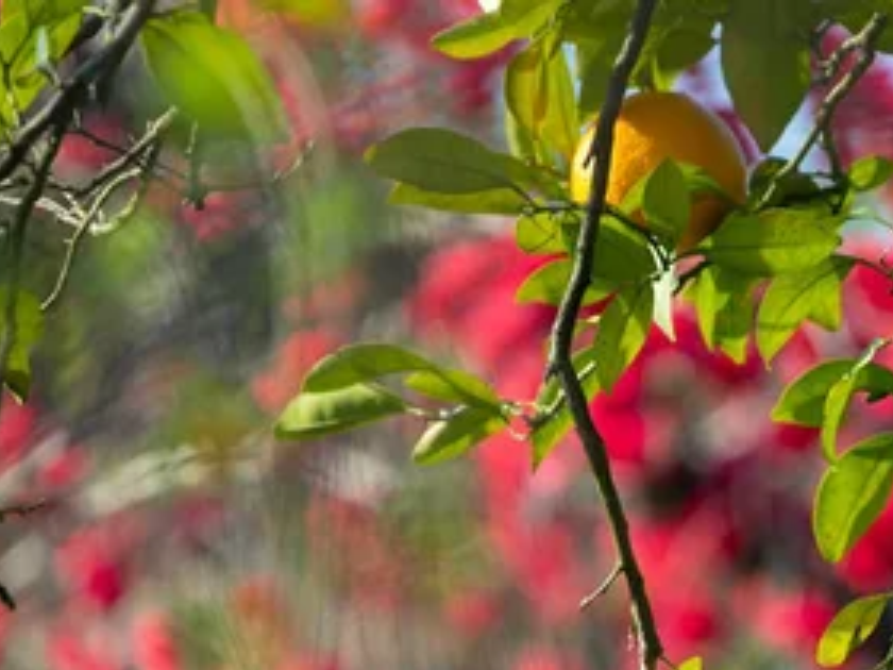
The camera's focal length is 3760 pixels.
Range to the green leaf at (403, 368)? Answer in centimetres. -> 140.8 centimetres
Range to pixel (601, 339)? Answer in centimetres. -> 142.2 centimetres
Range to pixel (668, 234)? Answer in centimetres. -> 136.7 centimetres
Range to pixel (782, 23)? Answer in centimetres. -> 138.7 centimetres
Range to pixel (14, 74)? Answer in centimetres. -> 141.1 centimetres
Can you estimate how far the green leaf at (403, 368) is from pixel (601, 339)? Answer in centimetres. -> 7.6 centimetres
